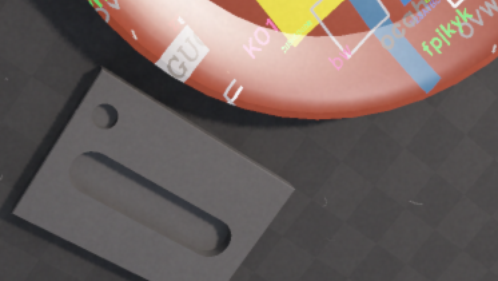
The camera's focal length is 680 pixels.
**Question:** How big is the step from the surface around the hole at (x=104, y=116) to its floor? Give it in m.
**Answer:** 0.004 metres

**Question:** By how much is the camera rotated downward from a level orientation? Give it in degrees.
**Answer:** 66°

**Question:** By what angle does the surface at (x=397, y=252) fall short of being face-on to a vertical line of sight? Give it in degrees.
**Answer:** 0°

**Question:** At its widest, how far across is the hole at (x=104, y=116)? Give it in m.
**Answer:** 0.011 metres

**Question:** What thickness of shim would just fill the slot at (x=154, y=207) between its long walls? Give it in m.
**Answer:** 0.019 metres

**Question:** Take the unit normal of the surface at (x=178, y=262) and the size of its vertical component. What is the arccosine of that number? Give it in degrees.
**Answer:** 0°

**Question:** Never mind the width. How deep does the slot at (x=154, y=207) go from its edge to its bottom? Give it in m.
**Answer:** 0.007 metres

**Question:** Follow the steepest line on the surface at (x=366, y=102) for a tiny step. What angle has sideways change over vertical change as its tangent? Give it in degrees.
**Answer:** 53°

